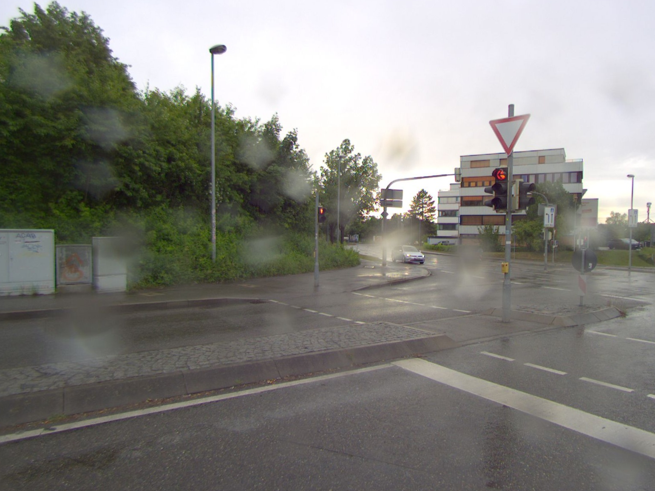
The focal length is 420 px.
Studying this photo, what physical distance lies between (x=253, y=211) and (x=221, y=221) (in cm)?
396

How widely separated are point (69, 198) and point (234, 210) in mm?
8289

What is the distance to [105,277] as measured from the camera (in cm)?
1164

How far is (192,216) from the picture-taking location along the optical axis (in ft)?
58.9

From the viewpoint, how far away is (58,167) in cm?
1369

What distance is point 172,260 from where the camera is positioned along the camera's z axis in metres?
13.9

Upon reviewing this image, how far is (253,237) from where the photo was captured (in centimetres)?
1928

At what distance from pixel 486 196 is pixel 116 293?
32.5 feet

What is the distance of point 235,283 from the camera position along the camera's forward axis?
1594cm

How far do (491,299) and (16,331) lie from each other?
1213cm

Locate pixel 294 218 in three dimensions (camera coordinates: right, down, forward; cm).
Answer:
(-223, -180, 2897)

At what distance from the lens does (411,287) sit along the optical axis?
1438 cm

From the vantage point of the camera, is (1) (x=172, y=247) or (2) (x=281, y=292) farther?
(1) (x=172, y=247)

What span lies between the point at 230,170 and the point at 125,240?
25.6ft

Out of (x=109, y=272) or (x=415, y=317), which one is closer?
(x=415, y=317)

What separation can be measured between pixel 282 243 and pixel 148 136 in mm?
8044

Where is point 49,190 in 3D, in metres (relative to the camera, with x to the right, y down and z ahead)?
(-8.97, -1.71, 14.10)

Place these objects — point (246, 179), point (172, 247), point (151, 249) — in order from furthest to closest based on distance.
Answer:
point (246, 179), point (172, 247), point (151, 249)

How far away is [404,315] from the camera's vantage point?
28.5 ft

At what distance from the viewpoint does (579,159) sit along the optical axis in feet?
204

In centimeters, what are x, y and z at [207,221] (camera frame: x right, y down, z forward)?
(-510, -98, 1826)

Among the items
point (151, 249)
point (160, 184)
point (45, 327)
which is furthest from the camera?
point (160, 184)

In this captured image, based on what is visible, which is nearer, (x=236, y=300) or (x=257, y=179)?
(x=236, y=300)
